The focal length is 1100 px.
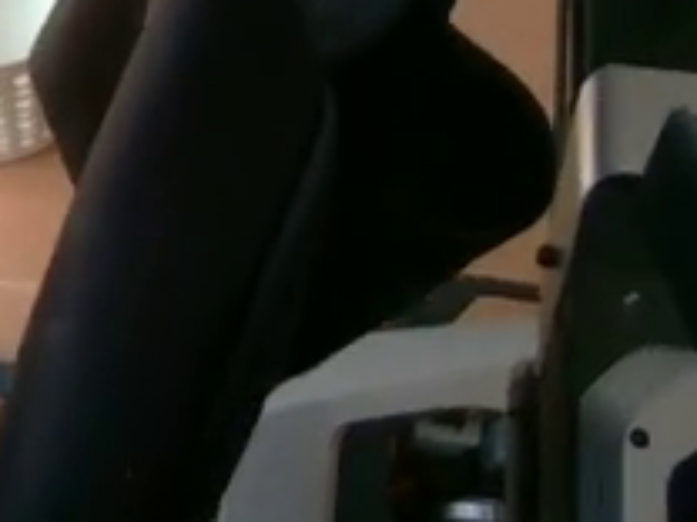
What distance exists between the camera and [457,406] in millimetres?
1060

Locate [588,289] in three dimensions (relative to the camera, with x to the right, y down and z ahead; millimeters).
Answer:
(96, 11, 468)

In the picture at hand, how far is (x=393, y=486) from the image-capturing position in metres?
1.04

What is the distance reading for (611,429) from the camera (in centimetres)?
45.2

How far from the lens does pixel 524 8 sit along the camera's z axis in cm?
146.1

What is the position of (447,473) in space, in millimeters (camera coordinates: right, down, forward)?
(86, 199, 1052)

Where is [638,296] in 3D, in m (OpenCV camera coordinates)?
(0.115, 0.014, 0.468)

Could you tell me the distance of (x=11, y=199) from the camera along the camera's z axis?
4.217 feet

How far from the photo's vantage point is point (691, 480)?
44.8 cm

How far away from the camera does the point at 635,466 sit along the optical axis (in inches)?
17.47

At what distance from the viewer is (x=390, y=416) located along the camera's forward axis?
105.2 cm

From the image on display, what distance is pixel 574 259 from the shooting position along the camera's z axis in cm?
46.6
